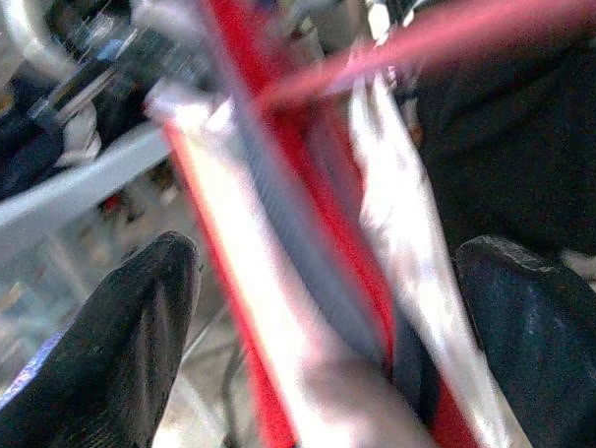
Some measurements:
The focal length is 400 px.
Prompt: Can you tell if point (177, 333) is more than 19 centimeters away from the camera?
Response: No

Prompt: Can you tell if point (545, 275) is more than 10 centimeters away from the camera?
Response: No

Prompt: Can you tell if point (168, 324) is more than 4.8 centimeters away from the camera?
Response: Yes

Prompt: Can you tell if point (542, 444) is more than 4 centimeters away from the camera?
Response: Yes

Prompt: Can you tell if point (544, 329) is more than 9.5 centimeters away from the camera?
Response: No

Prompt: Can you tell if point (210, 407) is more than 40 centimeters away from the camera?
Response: Yes

